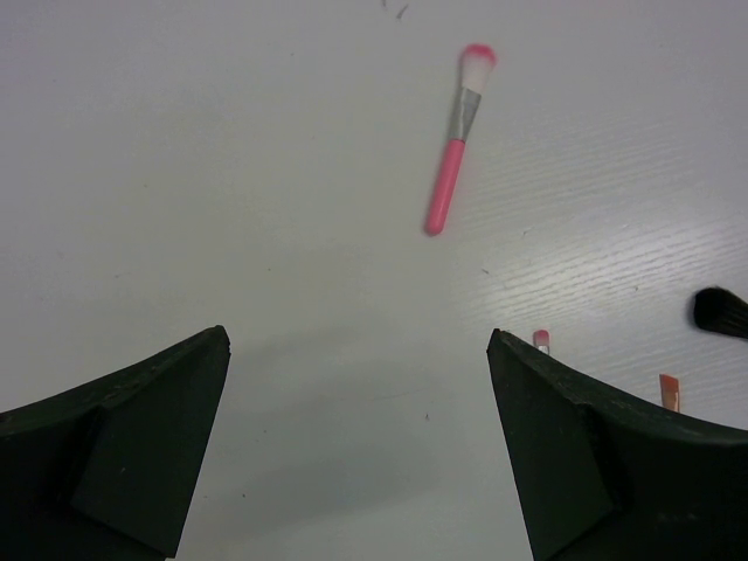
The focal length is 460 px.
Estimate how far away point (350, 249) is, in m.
0.287
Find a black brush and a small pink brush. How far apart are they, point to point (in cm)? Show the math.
Black brush: pixel (720, 312), depth ≈ 25.3 cm
Small pink brush: pixel (479, 59), depth ≈ 28.9 cm
Difference across the image ≈ 20.3 cm
Depth difference = 28.9 − 25.3 = 3.6 cm
Total distance = √(difference across the image² + depth difference²) = √(20.3² + 3.6²) = 20.6 cm
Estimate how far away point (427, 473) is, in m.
0.269
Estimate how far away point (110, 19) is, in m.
0.325
